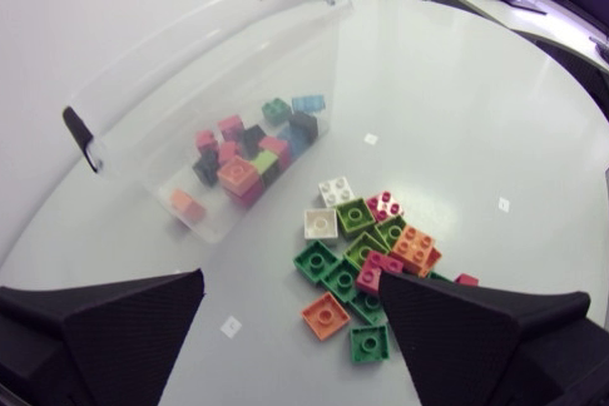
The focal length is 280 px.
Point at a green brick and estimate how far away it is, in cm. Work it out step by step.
Position in the image: (317, 258)
Opposite edges: (303, 273), (327, 249)
Span in the image = √((327 − 303)² + (273 − 249)²) = 34 px
Physical span ≈ 3.2 cm
Depth = focal length × physical span / span in the image = 280 × 3.2 / 34 = 26.4 cm
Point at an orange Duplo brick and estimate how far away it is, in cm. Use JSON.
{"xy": [325, 315], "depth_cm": 23.3}
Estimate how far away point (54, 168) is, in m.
0.414
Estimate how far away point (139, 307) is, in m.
0.062
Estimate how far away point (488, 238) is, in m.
0.260
